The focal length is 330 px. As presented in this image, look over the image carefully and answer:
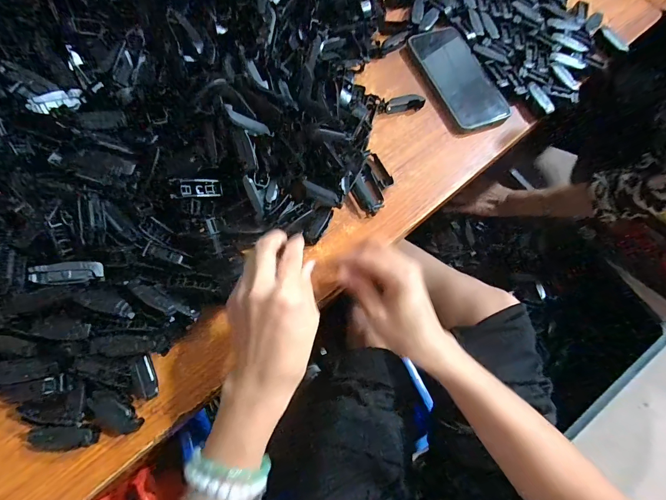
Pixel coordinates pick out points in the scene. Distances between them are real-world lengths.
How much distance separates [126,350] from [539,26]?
25.89 inches

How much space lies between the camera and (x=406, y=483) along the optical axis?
0.395 metres

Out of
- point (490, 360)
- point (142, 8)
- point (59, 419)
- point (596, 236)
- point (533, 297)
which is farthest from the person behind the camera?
point (533, 297)

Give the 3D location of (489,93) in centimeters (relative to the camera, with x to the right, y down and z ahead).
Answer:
(20.3, -20.4, 44.2)

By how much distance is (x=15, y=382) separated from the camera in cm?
27.0

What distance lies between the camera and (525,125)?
0.444 metres

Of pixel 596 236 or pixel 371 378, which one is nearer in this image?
pixel 371 378

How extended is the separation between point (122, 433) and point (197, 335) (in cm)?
9.5

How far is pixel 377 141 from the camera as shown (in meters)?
0.416

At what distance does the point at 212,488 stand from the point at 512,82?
54.7 centimetres

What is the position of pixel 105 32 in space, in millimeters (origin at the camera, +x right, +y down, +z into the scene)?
(-234, -222, 339)

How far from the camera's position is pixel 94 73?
333 millimetres

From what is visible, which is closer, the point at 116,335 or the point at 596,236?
the point at 116,335

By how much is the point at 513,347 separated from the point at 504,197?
45.5cm

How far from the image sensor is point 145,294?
289 mm

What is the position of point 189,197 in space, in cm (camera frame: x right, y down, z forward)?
(-13.7, -4.9, 31.4)

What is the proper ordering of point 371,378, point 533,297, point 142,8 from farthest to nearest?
point 533,297, point 371,378, point 142,8

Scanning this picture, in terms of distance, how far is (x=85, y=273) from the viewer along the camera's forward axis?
27.6 centimetres

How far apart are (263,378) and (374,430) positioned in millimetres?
255

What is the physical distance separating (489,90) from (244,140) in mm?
332

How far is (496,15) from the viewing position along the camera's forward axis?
19.33 inches

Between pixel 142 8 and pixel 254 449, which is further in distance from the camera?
pixel 142 8

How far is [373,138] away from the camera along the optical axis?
1.366ft
